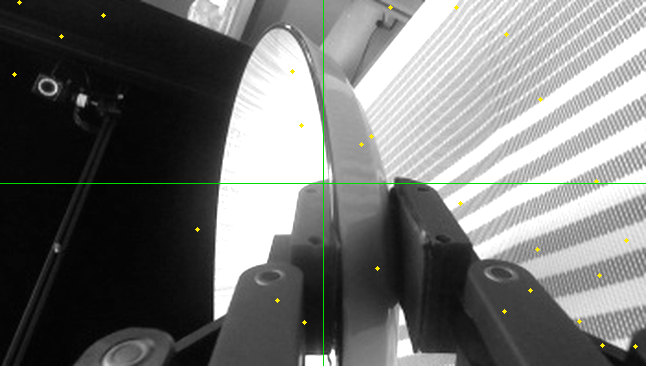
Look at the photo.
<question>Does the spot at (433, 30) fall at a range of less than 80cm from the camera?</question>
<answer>Yes</answer>
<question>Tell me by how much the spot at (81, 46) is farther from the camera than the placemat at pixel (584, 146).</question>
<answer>113.4cm</answer>
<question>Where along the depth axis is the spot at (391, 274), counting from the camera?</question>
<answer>8.8cm</answer>
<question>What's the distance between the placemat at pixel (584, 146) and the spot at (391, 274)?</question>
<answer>17.4cm</answer>
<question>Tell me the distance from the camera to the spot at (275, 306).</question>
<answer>6.3cm</answer>
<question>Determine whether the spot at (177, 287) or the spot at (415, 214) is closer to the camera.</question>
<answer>The spot at (415, 214)</answer>
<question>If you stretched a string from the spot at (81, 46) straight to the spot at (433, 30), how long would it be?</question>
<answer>136.5cm</answer>
